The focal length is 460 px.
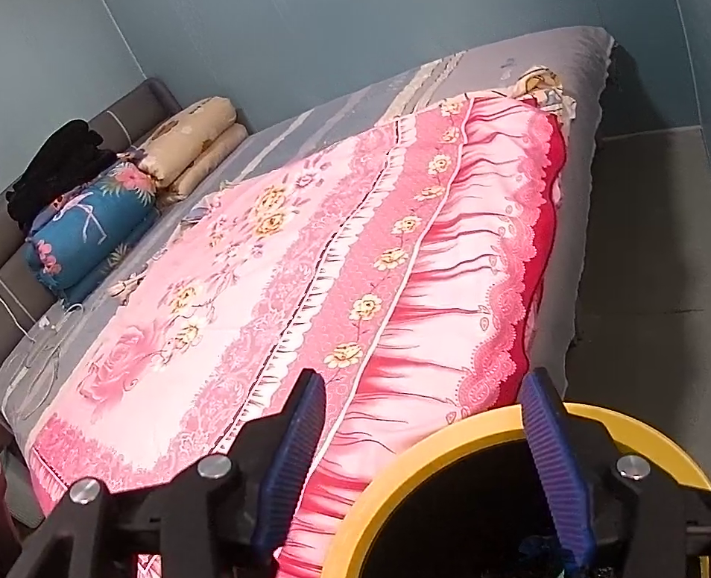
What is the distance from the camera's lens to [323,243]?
80.8cm

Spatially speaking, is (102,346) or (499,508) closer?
(499,508)

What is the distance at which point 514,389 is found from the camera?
0.466 meters

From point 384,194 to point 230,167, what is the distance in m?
1.281

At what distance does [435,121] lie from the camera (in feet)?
2.973

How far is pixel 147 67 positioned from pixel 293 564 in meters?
2.856

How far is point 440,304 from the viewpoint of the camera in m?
0.549

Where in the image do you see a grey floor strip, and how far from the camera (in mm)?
(653, 262), 973 mm

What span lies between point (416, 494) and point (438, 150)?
0.670m

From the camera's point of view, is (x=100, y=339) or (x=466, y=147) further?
(x=100, y=339)

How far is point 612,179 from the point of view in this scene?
128.3 cm

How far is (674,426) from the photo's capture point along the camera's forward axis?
26.59 inches

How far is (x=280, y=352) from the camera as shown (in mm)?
664

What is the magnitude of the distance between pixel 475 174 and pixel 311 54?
4.810 ft

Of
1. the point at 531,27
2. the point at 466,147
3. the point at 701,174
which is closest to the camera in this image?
the point at 466,147

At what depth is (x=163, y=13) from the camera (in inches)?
79.51

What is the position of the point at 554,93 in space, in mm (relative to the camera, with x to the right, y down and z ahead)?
(411, -414, 839)

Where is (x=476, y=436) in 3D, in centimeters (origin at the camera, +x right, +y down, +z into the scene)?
(8.6, 11.0, 31.8)
